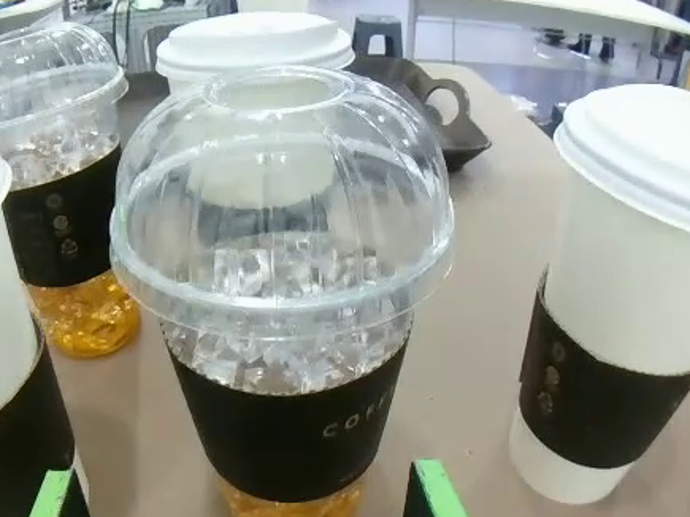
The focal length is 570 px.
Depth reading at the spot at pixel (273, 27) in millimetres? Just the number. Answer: 226
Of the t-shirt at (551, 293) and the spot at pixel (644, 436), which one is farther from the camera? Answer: Not in the image
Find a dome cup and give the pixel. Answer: (283, 319)
